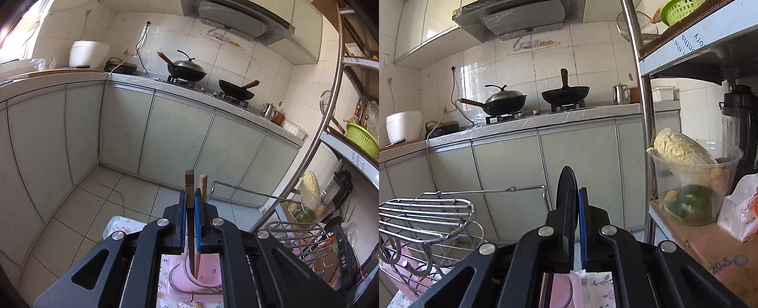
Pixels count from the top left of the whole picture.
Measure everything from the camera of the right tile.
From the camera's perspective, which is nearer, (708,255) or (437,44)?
(708,255)

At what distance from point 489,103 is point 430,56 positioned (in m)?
0.966

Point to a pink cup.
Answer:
(557,301)

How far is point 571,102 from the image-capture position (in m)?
1.169

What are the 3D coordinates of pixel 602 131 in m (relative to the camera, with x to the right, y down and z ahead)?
(0.170, -0.115, 0.945)

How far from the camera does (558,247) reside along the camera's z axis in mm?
76

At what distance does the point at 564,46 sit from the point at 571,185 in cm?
154.3

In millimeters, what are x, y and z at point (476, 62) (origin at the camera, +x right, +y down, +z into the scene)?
(-837, -805, 1411)

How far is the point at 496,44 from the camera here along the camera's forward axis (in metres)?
1.377

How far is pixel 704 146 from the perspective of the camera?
0.415 metres

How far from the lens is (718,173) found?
324mm

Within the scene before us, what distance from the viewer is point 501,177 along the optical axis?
1.011m

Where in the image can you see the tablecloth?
(597, 297)

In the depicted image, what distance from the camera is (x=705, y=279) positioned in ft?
0.140

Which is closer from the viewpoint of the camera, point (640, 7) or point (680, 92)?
point (680, 92)

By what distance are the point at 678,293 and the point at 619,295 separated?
2.0cm

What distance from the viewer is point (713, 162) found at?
359 millimetres

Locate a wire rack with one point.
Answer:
(422, 214)

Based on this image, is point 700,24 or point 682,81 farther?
point 682,81

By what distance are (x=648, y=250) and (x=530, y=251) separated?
0.050m
